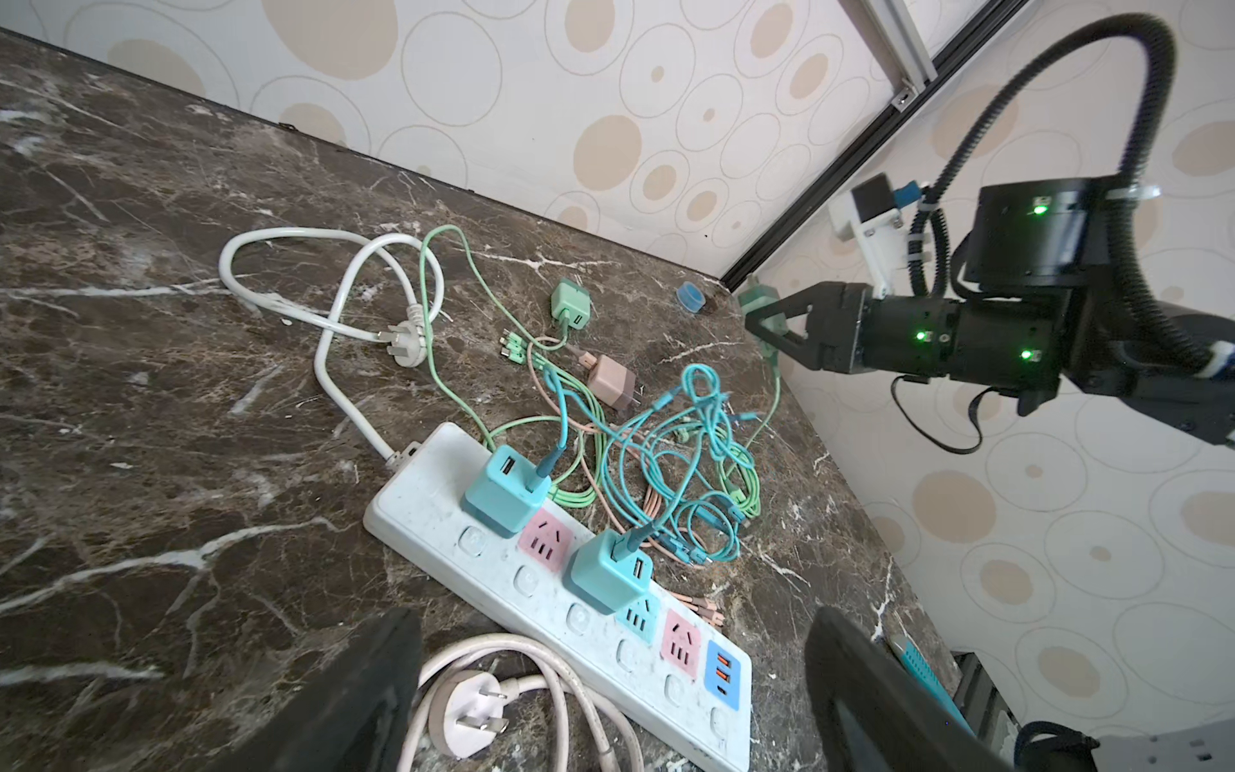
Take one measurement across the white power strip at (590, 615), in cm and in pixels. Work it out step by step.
Physical span: about 29.7 cm
Opposite edges: (401, 469), (749, 739)
Span in pixels = sqrt((749 - 401)^2 + (739 - 469)^2) = 440 px
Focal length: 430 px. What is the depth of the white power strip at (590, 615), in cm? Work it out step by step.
Depth = focal length * physical span / span in pixels = 430 * 29.7 / 440 = 29.0 cm
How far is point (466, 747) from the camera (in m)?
0.221
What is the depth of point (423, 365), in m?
0.352
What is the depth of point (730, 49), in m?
0.556
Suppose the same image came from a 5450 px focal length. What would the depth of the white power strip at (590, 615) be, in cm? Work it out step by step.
Depth = focal length * physical span / span in pixels = 5450 * 29.7 / 440 = 367.9 cm
